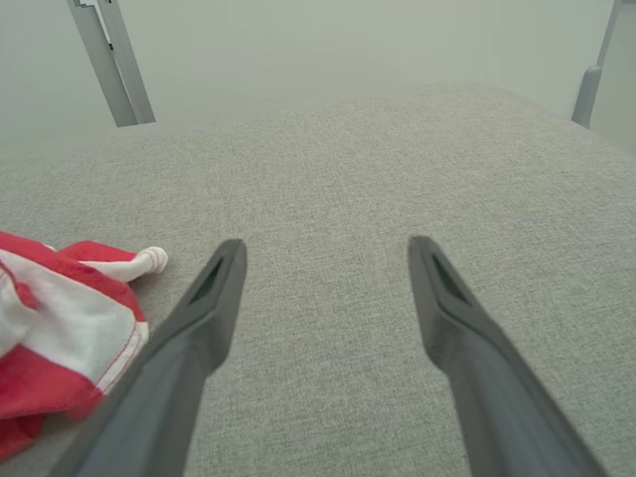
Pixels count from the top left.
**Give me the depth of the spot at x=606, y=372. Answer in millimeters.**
That's 192 mm.

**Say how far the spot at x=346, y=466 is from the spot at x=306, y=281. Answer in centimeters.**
Around 9.7 cm, point to point.

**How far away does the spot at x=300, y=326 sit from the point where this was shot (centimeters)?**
The camera is 21.5 cm from the spot at x=300, y=326.

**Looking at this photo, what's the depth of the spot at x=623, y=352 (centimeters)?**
Roughly 19.8 cm.

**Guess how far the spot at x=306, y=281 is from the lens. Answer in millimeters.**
The spot at x=306, y=281 sits about 236 mm away.

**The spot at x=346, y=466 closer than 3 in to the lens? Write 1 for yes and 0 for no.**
0

